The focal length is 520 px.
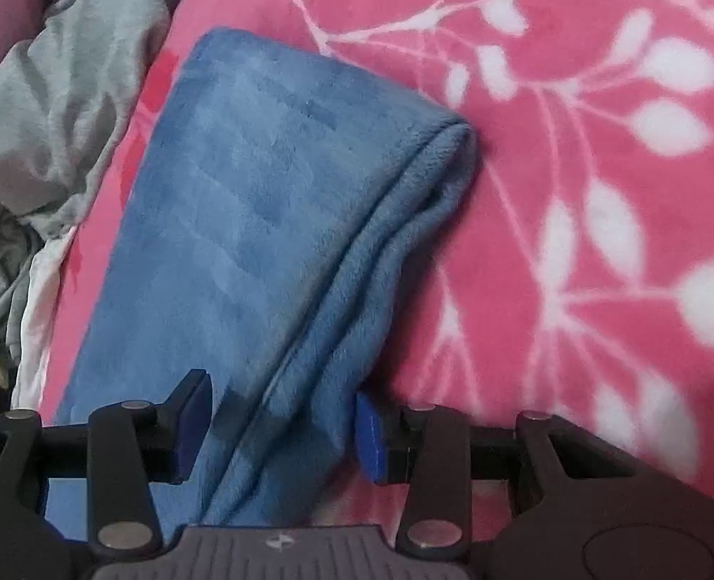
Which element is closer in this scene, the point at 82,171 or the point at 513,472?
the point at 513,472

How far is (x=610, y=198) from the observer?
0.337 ft

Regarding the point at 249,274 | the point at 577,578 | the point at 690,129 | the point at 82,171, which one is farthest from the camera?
the point at 82,171

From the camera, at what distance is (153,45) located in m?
0.32

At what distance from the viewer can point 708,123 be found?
8.6 cm

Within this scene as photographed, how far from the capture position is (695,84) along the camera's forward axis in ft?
0.29

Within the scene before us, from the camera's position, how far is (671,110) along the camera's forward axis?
0.09 m

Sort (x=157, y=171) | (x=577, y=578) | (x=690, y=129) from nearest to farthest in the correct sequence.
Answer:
(x=577, y=578), (x=690, y=129), (x=157, y=171)

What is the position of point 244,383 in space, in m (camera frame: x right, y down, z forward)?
(-0.033, 0.028, 0.156)

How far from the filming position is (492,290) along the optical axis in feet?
0.40

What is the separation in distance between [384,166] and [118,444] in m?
0.09

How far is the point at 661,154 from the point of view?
0.09 metres

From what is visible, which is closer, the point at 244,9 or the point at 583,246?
the point at 583,246

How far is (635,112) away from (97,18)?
1.271 ft

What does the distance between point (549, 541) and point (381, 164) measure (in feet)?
0.33

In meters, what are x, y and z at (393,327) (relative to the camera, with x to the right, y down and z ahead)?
(0.010, 0.010, 0.145)

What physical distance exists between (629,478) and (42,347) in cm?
48.7

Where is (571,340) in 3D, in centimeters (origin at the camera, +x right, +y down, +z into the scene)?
(4.6, 1.1, 10.6)

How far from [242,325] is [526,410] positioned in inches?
3.72

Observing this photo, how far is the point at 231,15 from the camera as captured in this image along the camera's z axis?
0.845 feet

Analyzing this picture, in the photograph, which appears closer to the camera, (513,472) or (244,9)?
(513,472)

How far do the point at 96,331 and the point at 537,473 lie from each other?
0.798ft

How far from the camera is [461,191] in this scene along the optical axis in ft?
0.43
